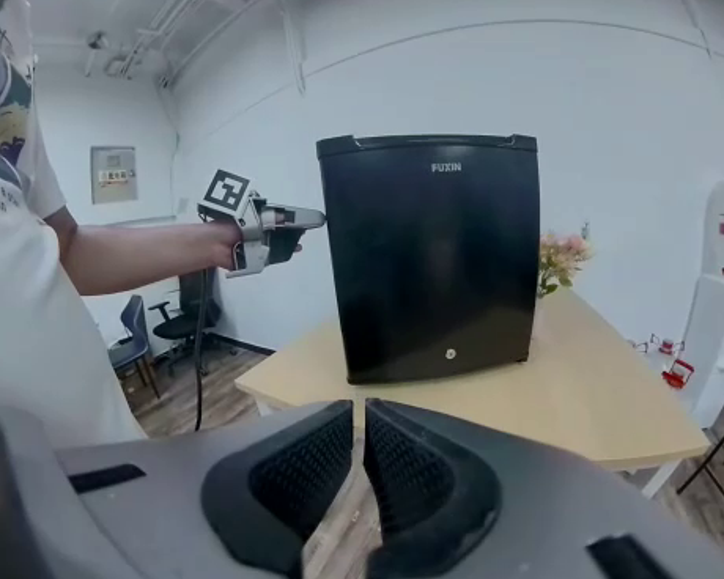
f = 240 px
[INFO] deeper of the surface at column 480, row 422 and the surface at column 247, row 359: surface at column 247, row 359
[INFO] nearer to lens (the fridge at column 428, row 257 / the surface at column 195, row 120): fridge at column 428, row 257
[INFO] the surface at column 266, row 346 range from camera (meters): 2.0
[INFO] lens-to-surface at column 274, row 110 distance (meters): 1.4
[INFO] 3D dist the surface at column 480, row 422 to the fridge at column 428, row 257 (meters): 0.3
